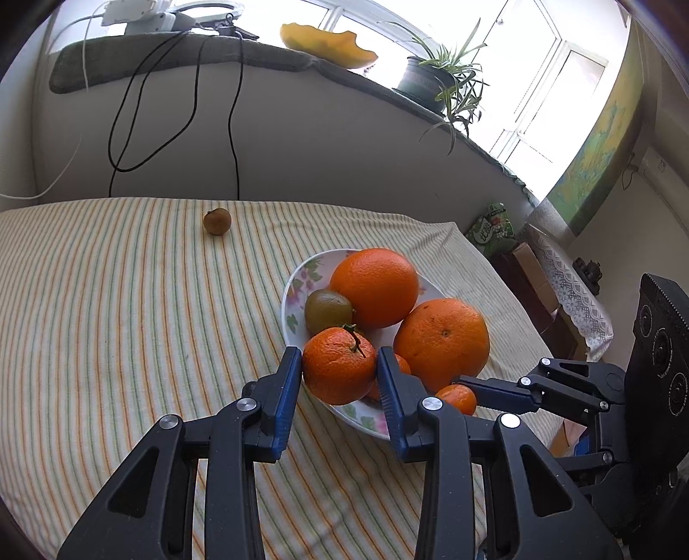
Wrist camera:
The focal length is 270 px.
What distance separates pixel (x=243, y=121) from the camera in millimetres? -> 323 mm
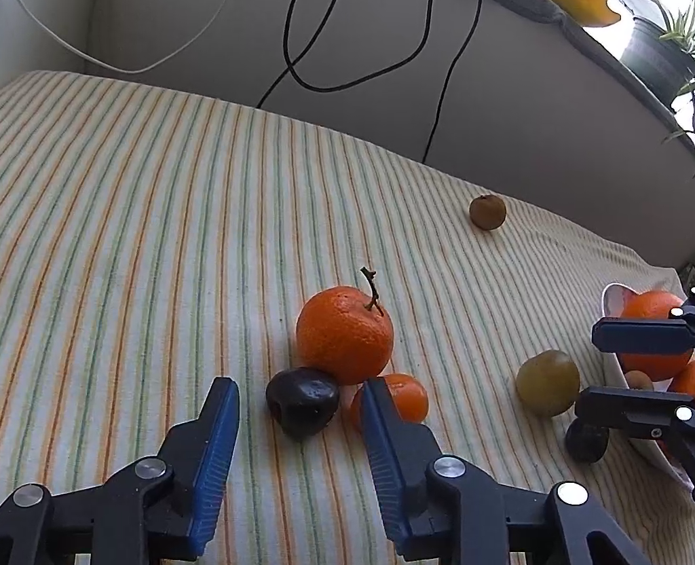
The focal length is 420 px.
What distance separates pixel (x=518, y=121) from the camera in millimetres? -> 453 mm
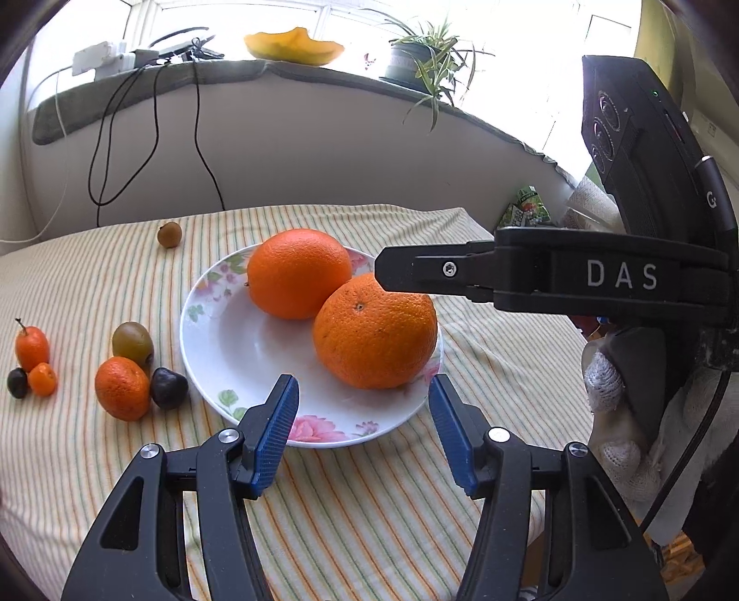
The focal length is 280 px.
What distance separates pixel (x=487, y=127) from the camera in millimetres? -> 514 mm
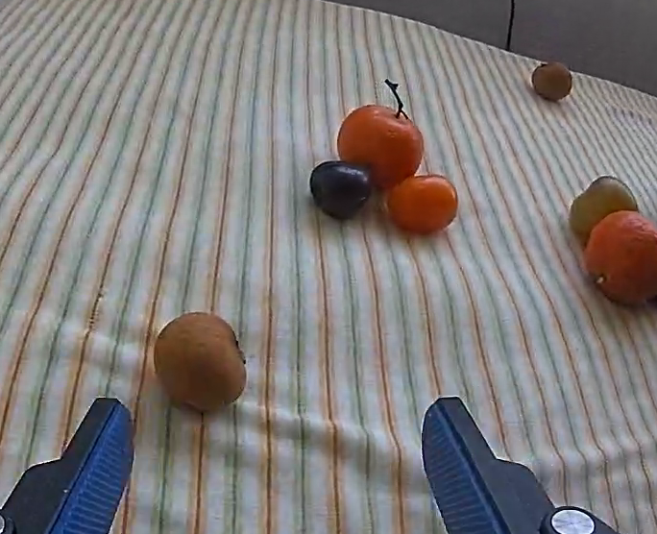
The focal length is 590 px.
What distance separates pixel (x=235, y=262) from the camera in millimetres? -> 198 mm
